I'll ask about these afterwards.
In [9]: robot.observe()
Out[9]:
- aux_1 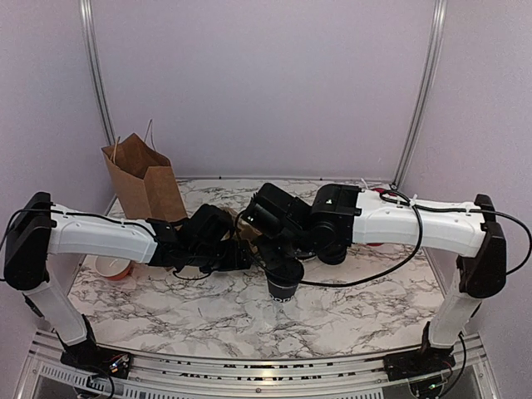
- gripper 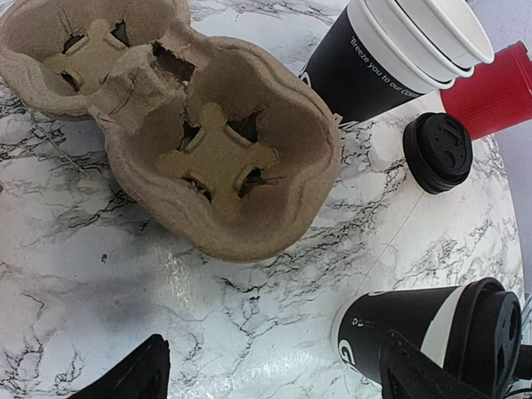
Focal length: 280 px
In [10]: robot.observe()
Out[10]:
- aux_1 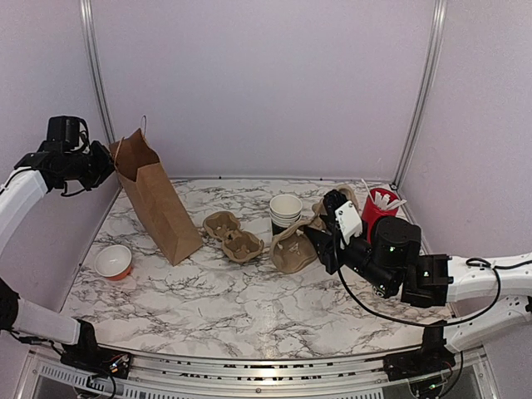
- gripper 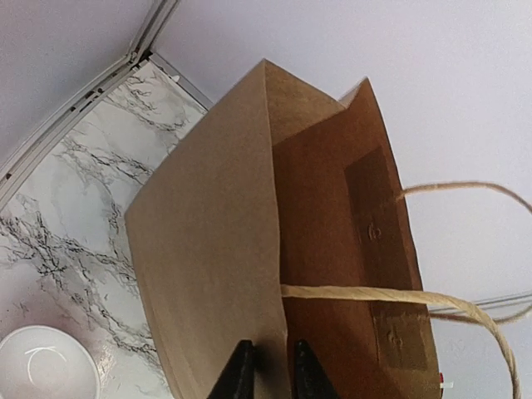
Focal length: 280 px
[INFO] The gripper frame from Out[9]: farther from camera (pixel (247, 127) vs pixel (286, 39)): Pixel (286, 39).
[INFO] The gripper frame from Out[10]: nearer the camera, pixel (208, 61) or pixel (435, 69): Pixel (435, 69).
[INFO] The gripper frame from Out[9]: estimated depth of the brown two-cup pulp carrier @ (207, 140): 16 centimetres.
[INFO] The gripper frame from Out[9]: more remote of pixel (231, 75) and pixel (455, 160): Pixel (455, 160).
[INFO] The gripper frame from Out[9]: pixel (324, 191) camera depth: 14 centimetres.
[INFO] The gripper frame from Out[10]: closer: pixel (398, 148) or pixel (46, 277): Pixel (46, 277).
